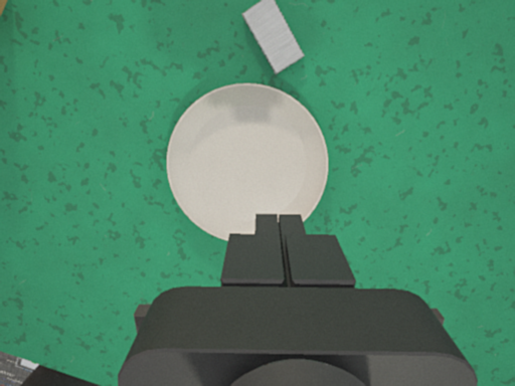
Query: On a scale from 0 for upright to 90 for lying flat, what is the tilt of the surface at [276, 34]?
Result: 90 degrees.
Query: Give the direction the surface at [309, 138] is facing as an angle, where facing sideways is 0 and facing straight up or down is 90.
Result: 52 degrees.
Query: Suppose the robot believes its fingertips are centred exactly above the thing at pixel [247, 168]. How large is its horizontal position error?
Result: 0.030 m.
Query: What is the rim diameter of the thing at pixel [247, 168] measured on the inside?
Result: 0.129 m.
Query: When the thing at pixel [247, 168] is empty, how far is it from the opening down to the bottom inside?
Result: 0.013 m.
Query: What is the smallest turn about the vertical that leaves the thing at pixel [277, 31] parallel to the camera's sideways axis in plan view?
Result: 58 degrees.
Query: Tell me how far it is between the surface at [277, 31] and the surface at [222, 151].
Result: 0.102 m.
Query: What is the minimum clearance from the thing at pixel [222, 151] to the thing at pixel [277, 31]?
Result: 0.014 m.
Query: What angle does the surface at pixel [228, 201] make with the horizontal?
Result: 0 degrees.
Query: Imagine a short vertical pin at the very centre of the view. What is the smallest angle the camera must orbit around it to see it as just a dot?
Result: 14 degrees.
